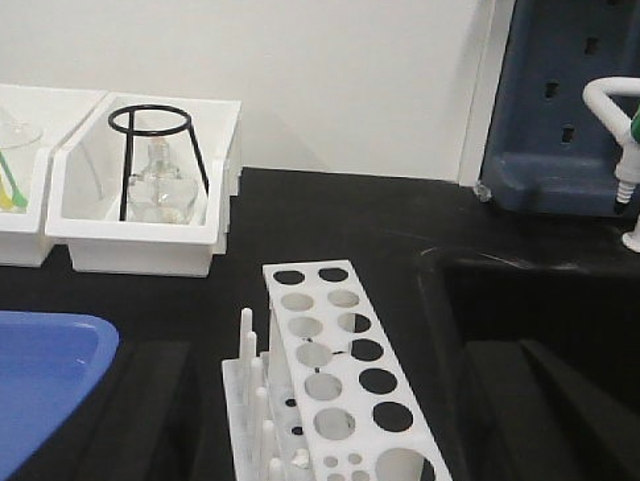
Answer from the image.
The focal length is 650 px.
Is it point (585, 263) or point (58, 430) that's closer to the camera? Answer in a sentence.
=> Point (58, 430) is closest.
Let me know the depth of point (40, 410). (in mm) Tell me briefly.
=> Approximately 490 mm.
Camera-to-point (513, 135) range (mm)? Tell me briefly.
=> 831 mm.
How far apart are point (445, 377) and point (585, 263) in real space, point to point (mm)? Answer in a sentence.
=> It comes to 272 mm.
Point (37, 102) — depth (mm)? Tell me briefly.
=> 778 mm or so.
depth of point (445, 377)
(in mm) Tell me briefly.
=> Close to 553 mm.
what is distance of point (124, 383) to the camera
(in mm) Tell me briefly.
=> Around 103 mm.
